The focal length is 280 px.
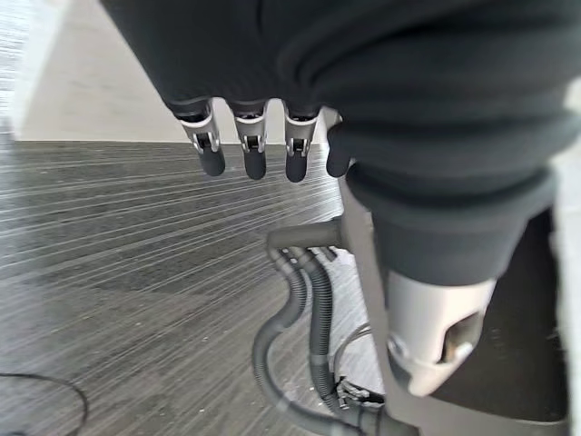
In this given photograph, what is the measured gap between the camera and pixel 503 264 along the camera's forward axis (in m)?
0.065

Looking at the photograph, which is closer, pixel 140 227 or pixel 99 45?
pixel 99 45

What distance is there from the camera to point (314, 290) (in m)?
0.513

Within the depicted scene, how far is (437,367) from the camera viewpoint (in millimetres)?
84

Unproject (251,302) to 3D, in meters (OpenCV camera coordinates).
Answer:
(-0.137, 0.211, 0.882)

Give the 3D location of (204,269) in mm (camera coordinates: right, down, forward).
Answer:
(-246, 95, 770)

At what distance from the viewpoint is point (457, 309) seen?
7.2 cm

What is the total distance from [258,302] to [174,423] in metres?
0.369

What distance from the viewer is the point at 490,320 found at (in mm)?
157

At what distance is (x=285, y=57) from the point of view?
5.8cm

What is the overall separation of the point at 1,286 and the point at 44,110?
11.94 inches

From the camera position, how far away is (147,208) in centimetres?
66.9

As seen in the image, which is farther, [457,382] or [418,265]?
[457,382]

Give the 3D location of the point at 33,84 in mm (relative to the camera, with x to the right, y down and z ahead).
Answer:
(-335, -193, 358)

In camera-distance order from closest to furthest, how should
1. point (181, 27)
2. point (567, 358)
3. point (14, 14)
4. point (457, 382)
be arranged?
1. point (181, 27)
2. point (567, 358)
3. point (457, 382)
4. point (14, 14)

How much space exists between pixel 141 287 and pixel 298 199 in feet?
2.134

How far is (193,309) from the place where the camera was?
28.87 inches

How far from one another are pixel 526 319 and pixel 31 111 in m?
0.608

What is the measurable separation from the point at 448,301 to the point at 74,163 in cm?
70.9

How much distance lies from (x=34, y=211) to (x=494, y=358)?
69.6 cm

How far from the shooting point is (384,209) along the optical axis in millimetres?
63

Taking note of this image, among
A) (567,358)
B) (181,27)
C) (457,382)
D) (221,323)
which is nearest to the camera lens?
(181,27)
